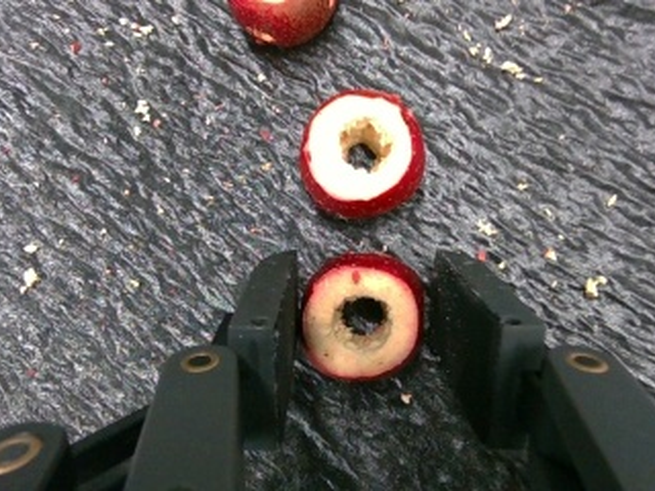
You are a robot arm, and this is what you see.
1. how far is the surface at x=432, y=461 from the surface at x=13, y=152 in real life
14.0 cm
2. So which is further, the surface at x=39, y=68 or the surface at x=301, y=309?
the surface at x=39, y=68
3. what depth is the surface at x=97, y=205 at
12.6 cm
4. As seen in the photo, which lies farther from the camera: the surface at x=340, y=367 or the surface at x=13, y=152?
the surface at x=13, y=152
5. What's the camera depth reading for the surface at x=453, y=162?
11.8 cm
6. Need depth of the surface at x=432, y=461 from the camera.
10.8 cm
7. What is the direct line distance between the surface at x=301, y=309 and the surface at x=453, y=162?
5.9 cm
